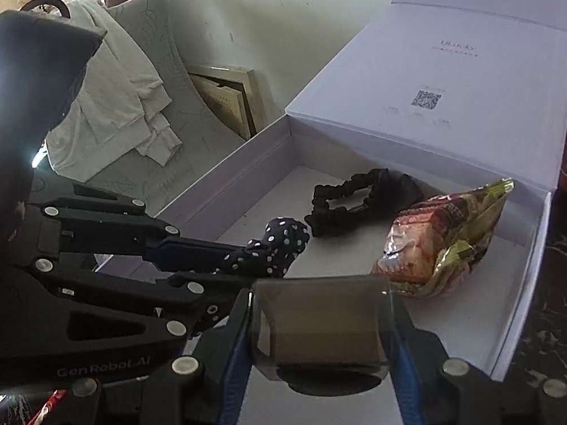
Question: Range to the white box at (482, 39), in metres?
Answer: 0.286 metres.

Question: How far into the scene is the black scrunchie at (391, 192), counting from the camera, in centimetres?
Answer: Close to 25.8 centimetres.

